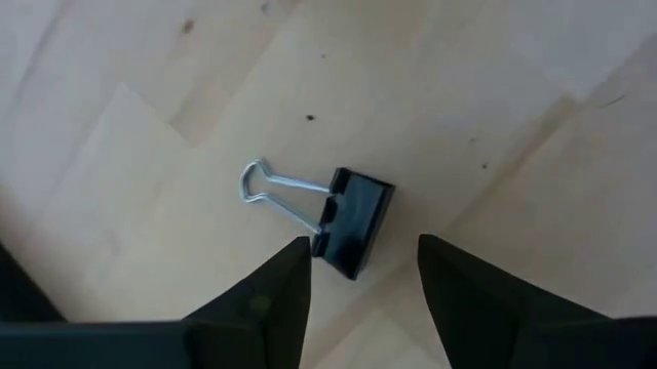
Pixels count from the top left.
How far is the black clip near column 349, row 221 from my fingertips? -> 10 mm.
